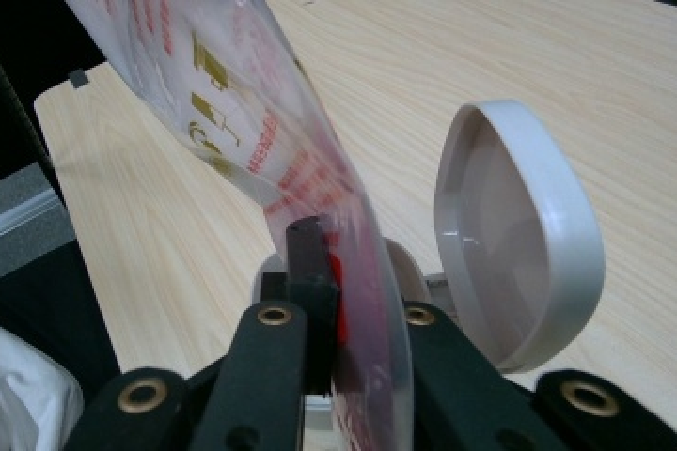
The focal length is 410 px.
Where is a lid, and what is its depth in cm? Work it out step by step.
Pixel: (516, 224)
Endpoints: (478, 104), (552, 354)
Size in pixels = √((552 - 478)² + (354 - 104)²) = 261 px
True size ≈ 7.0 cm
Distance = focal length · true size / size in pixels = 410 · 7.0 / 261 = 11.0 cm
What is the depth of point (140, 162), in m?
0.414
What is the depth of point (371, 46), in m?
0.456
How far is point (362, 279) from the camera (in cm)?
7.6
